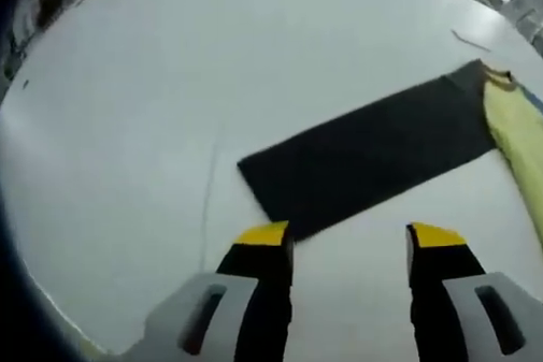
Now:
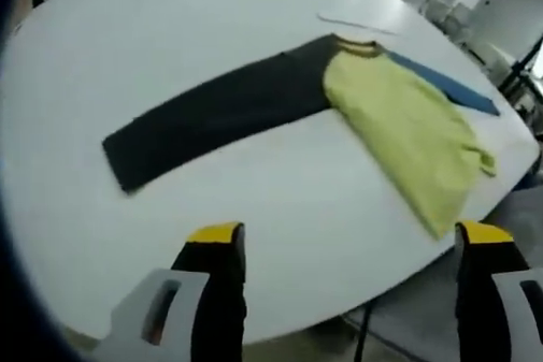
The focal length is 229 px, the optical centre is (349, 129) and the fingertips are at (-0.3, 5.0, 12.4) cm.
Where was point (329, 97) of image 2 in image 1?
[494, 136]
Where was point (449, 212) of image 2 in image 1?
out of view
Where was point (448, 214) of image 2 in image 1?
out of view
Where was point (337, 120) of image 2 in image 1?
[502, 163]
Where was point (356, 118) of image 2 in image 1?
[516, 163]
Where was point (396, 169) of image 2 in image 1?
[540, 217]
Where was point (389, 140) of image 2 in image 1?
[536, 186]
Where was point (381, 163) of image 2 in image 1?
[529, 210]
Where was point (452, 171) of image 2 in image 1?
out of view
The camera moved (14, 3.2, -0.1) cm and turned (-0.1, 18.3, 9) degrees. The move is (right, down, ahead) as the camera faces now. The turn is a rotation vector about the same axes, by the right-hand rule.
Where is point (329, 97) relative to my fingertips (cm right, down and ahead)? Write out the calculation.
Same point in image 1: (494, 136)
Lens distortion: too large to triangulate
Depth by eye ≈ 33.7 cm
Right of the camera = (x - centre x) × depth / focal length = (329 - 349) × 33.7 / 229 = -2.9 cm
Down from the camera = (y - centre y) × depth / focal length = (97 - 129) × 33.7 / 229 = -4.7 cm
Offset = (right, down, depth) - fingertips = (-2.9, -4.7, 33.7) - (-0.3, 5.0, 12.4) = (-2.6, -9.7, 21.3) cm
Would closing now pinch that exact spot? no
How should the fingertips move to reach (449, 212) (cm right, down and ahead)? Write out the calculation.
Same point in image 1: out of view, so can't triangulate
Depth by eye ≈ 27.9 cm
Right of the camera ≈ 13.9 cm
Down from the camera ≈ 11.4 cm
Offset = (right, down, depth) - fingertips = (13.9, 11.4, 27.9) - (-0.3, 5.0, 12.4) = (14.2, 6.4, 15.5) cm
Would closing now pinch that exact spot? no
